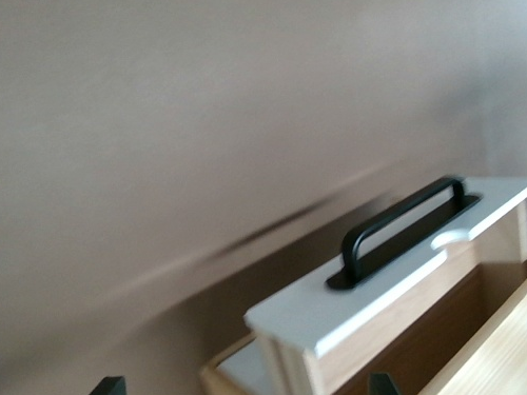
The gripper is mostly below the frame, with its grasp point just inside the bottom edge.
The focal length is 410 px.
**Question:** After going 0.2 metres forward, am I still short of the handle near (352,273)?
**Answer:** No.

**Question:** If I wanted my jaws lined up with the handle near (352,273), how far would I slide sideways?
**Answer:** Centering the tool tip on the handle near (352,273) calls for a sideways translation of 6.8 centimetres right.

